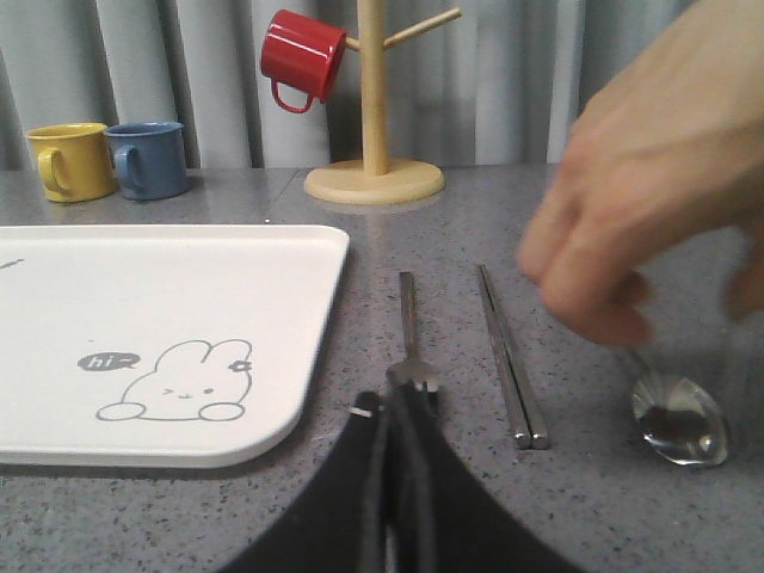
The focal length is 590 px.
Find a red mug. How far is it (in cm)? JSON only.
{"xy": [303, 48], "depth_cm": 56.1}
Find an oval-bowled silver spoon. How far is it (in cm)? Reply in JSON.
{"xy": [681, 420], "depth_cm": 25.5}
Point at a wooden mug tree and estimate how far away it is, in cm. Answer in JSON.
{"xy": [375, 179], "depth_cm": 60.6}
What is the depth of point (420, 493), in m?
0.077
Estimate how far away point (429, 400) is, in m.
0.268
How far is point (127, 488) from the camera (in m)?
0.229
